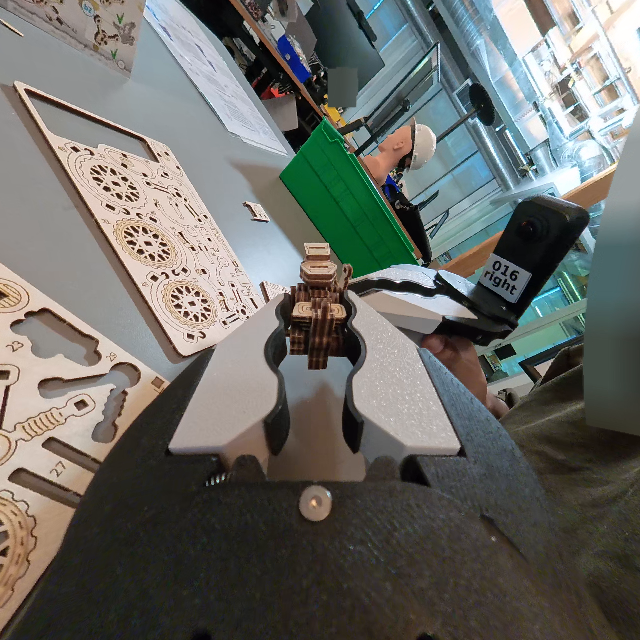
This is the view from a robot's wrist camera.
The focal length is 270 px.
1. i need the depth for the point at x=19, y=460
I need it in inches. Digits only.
3.1
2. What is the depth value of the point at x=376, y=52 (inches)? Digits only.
174.7
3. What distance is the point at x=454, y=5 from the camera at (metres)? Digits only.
3.696
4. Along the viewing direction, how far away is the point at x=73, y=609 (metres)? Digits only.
0.039
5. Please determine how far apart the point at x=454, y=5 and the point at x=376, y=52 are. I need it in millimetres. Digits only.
1175
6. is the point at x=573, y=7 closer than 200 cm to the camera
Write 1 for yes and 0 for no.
0
